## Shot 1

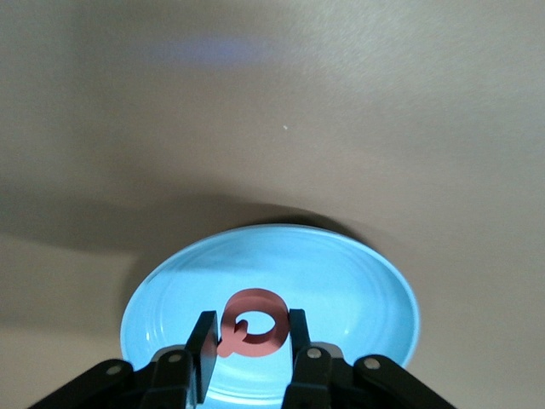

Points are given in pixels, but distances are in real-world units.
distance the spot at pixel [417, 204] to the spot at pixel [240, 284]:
12.2 centimetres
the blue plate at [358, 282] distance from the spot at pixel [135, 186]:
15.2 centimetres
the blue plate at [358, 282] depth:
22.1 centimetres
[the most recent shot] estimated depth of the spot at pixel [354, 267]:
21.5 centimetres
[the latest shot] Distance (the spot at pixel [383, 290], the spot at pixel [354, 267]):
2.8 centimetres
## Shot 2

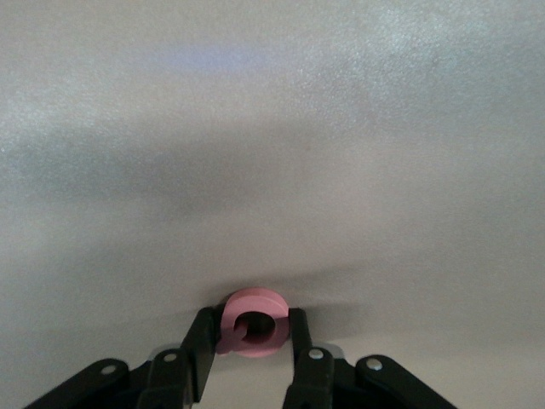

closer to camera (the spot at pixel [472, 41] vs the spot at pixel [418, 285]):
The spot at pixel [472, 41]
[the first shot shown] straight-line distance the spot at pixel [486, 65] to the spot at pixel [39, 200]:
25.1 centimetres
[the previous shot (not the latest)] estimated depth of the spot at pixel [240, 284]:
21.7 centimetres
